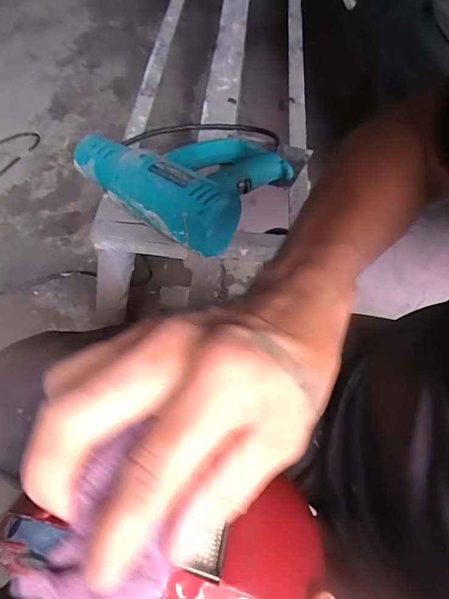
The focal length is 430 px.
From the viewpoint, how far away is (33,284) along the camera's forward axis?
922mm

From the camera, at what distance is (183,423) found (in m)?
0.150

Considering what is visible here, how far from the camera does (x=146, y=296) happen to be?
89.3 centimetres

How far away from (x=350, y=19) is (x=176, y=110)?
54.8 cm

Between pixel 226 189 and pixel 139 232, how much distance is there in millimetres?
117

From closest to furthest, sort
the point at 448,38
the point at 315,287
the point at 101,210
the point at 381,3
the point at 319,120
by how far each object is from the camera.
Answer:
the point at 315,287
the point at 101,210
the point at 448,38
the point at 381,3
the point at 319,120

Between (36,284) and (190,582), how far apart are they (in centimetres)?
85.8

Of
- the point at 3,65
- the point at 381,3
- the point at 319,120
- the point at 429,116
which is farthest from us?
the point at 3,65

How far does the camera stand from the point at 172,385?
6.52 inches

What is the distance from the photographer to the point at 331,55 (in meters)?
0.904

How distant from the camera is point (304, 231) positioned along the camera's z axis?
0.264 meters

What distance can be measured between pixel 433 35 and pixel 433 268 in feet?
1.547

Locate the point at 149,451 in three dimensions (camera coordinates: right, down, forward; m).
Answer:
(-0.026, 0.053, 0.150)

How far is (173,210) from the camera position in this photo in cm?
46.1

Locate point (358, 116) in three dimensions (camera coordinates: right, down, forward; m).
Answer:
(0.333, -0.455, 1.081)

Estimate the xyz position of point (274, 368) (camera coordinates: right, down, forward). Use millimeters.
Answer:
(19, 27, 168)

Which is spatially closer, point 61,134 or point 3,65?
point 61,134

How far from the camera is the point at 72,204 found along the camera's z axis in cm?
105.7

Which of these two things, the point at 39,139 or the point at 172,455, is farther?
the point at 39,139

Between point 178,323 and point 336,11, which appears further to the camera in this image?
point 336,11

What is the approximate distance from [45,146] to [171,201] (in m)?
0.858

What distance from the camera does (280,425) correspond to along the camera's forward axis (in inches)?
6.87

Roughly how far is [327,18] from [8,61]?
3.270 feet
